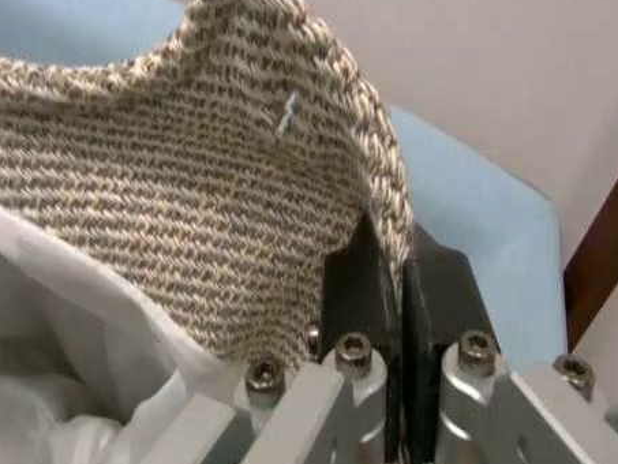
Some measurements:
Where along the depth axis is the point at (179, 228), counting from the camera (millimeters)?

About 162 mm from the camera.

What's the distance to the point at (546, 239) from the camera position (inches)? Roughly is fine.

19 in.

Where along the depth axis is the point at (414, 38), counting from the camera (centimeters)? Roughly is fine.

It's about 53 cm away.

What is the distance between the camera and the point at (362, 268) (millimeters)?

116 mm from the camera.

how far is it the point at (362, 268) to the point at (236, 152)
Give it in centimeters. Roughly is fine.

That's roughly 6 cm.

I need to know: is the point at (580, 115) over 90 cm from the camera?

no

